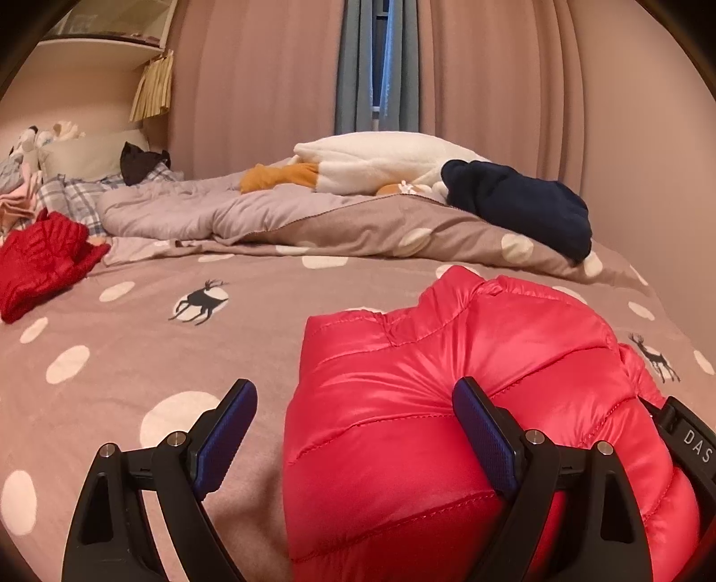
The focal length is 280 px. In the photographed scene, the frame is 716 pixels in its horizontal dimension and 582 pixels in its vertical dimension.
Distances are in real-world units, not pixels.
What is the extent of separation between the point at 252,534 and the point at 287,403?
9.7 centimetres

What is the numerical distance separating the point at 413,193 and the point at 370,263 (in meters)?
0.150

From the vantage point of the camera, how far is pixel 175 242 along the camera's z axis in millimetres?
474

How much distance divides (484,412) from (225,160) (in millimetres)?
1538

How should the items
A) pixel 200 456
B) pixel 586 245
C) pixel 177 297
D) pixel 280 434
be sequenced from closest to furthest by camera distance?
pixel 200 456 → pixel 280 434 → pixel 177 297 → pixel 586 245

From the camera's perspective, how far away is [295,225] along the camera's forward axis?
0.417m

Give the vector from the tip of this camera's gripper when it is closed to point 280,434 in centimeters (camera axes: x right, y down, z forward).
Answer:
(-4.9, 4.7, 2.8)

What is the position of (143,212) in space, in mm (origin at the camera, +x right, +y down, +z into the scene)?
(-600, -267, 570)

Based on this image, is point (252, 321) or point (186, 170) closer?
point (252, 321)

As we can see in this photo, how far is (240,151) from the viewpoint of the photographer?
3.773 feet

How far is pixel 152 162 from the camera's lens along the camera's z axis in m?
0.886

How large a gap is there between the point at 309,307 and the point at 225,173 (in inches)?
51.96

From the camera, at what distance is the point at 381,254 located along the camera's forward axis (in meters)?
0.415

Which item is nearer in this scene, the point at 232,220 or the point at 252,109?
the point at 232,220

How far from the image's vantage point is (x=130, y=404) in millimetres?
151

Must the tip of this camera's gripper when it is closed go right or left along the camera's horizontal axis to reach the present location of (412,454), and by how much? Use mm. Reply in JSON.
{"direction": "right", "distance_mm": 19}

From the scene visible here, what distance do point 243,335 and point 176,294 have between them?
0.149 meters

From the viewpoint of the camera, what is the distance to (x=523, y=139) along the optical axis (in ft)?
3.027

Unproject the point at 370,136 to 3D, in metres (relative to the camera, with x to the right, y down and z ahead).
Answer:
(0.032, -0.420, 0.585)

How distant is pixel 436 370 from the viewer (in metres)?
0.122

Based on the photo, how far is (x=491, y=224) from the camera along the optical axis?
451mm

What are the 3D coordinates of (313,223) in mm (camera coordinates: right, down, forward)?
(-68, -129, 409)

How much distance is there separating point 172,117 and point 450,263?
5.545 feet

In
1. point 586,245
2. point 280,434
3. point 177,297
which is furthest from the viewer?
point 586,245

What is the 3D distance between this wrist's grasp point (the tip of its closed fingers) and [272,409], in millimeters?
82

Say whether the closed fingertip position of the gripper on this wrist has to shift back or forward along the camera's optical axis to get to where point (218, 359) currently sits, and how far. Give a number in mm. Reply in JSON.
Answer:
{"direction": "forward", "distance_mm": 83}

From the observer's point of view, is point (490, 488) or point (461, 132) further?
point (461, 132)
